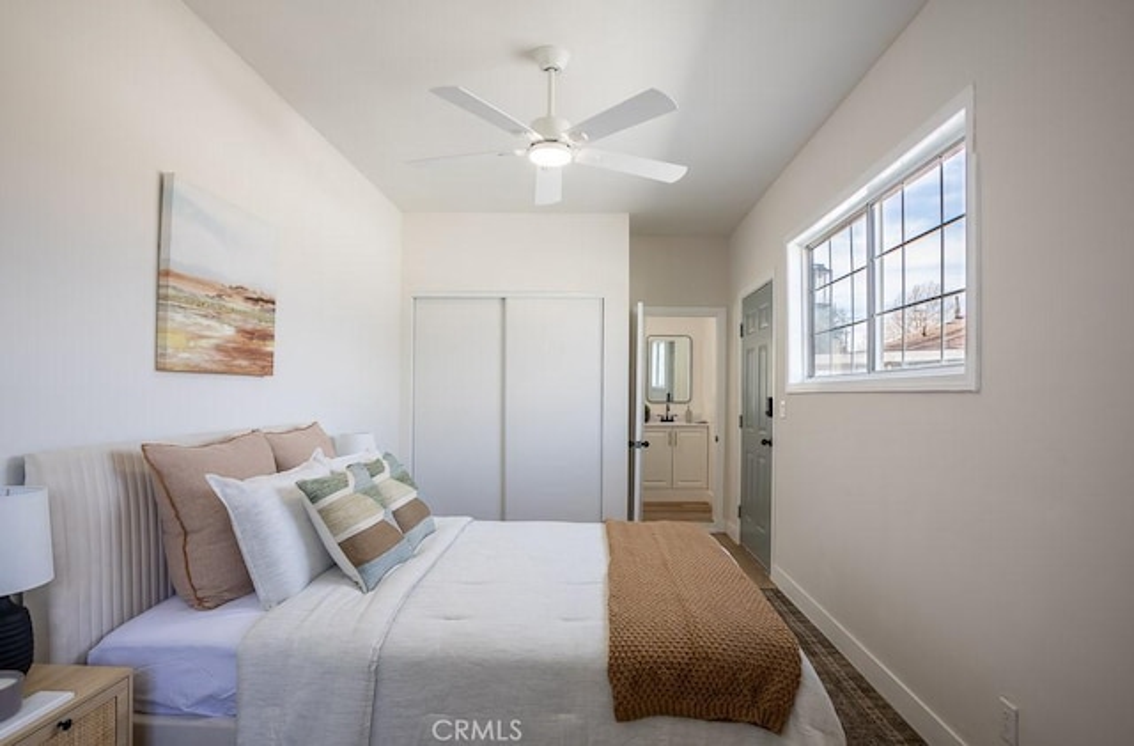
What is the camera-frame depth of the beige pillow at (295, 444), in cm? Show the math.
Opposite edges: (273, 456), (331, 438)
Physical size across the view ≈ 25.8 cm
Size in the image = sqrt((331 - 273)^2 + (456 - 438)^2) = 61 px
Focal length ≈ 560 px
Distance from the camera = focal length * physical size / size in the image = 560 * 25.8 / 61 = 236.9 cm
